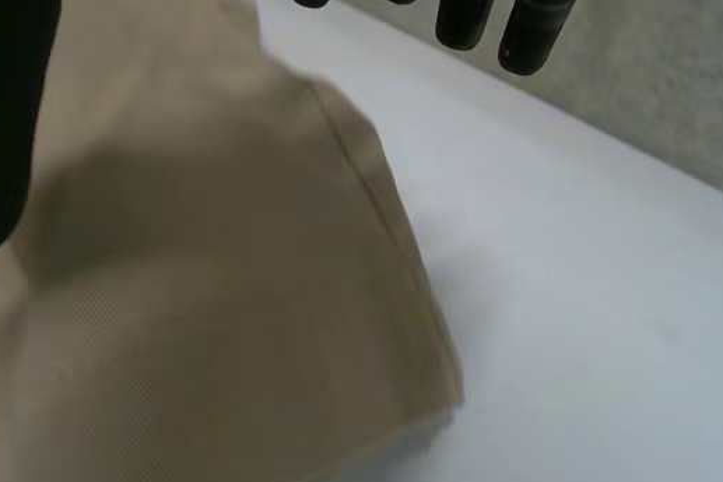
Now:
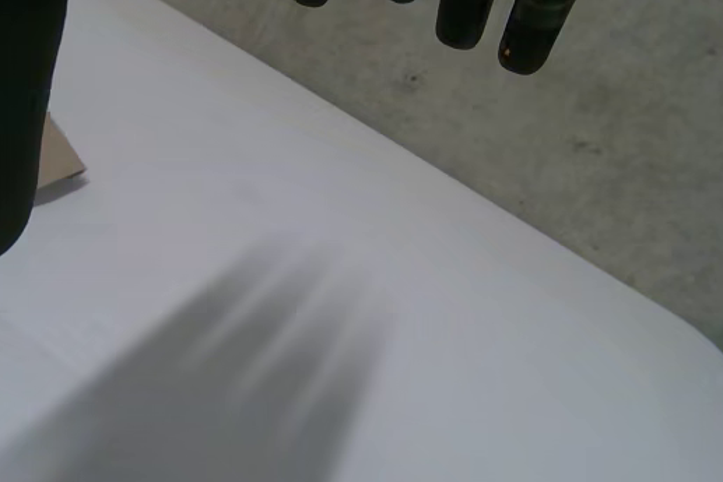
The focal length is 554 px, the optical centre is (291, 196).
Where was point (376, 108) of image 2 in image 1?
out of view
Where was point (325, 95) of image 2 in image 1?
[640, 146]
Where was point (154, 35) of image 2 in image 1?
[430, 83]
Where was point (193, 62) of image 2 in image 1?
[484, 114]
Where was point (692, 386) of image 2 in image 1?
out of view
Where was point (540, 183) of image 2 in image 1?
out of view
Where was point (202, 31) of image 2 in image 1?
[472, 73]
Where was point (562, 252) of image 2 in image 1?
out of view
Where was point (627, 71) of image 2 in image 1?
out of view
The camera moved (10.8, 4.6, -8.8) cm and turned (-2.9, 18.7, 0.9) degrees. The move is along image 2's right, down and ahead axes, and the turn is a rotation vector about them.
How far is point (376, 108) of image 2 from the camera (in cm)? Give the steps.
Match in image 1: out of view, so can't triangulate
Depth ~ 68.2 cm
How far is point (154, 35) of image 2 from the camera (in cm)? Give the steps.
Match in image 1: (430, 83)
Lens distortion: small
Without the rotation = (430, 83) rotated by (2.9, -18.7, -0.9) degrees = (245, 56)
Shift in x = 245 - 154 = 91 px
Pixels from centre = 245 - 291 = -46 px
Depth = (focal length * move right - pixels from centre * move ahead) / shift = (554 * 10.8 - (-46) * (-8.8)) / 91 = (5983.2 - 404.8) / 91 = 5578.4 / 91 = 61.3 cm
